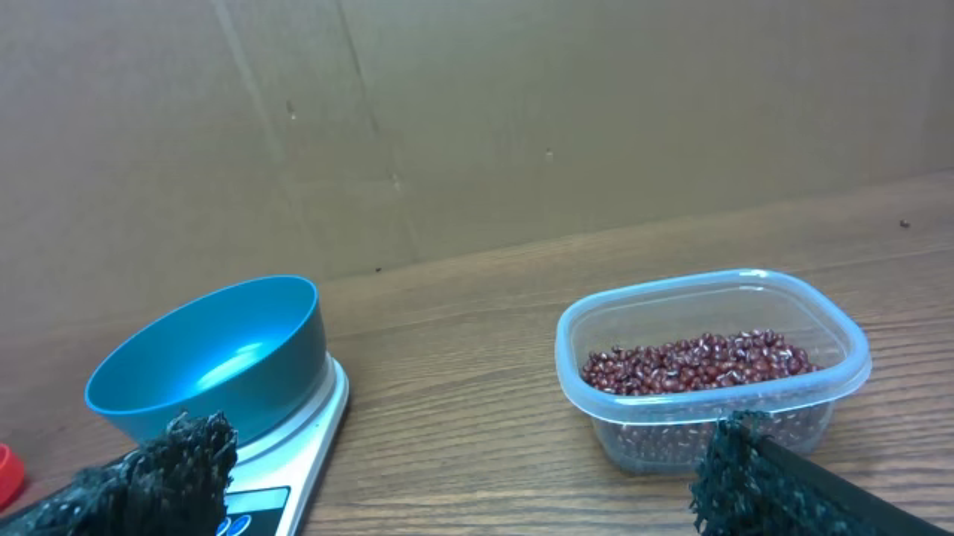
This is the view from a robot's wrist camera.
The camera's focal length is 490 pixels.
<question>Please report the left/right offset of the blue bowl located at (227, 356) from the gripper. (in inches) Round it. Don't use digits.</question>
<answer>Left nine inches.</answer>
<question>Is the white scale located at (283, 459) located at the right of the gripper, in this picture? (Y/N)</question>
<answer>N.</answer>
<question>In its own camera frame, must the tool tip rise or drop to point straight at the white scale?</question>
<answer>Down.</answer>
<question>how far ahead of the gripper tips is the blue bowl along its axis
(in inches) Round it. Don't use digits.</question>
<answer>Eleven inches.</answer>
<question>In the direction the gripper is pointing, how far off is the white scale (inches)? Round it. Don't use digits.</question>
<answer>Seven inches.</answer>
